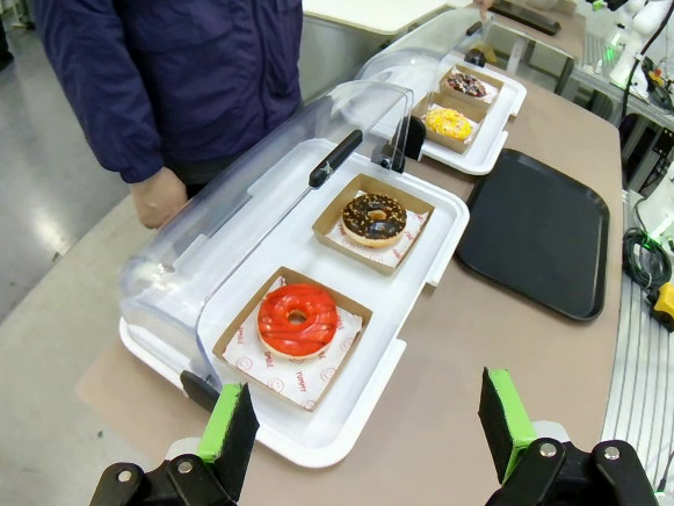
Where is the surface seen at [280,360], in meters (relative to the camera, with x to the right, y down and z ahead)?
(-0.065, 0.121, 0.462)

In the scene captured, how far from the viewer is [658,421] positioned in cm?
54.4

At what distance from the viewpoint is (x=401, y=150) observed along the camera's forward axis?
0.627 metres

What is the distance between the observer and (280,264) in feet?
1.789

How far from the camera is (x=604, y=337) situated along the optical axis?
1.709ft

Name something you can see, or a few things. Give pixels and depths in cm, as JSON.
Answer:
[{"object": "white tray", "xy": [355, 421], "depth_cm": 41.2}, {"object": "red donut", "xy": [298, 319], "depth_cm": 47.8}, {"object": "black tray", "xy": [535, 232], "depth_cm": 63.6}]

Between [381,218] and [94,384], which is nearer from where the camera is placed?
[94,384]

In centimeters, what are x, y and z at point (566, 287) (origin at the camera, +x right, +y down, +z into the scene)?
(34.9, 4.9, 57.0)

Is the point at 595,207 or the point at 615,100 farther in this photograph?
the point at 615,100

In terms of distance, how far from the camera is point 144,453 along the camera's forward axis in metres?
0.385

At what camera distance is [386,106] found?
22.19 inches

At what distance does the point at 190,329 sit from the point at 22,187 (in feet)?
6.764

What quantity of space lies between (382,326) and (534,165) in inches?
19.33

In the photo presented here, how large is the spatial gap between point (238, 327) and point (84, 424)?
3.370ft

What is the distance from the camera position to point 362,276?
1.780 feet

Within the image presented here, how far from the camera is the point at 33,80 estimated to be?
2.442m

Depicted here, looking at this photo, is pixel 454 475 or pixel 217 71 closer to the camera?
pixel 454 475

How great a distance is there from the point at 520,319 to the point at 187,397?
17.30 inches
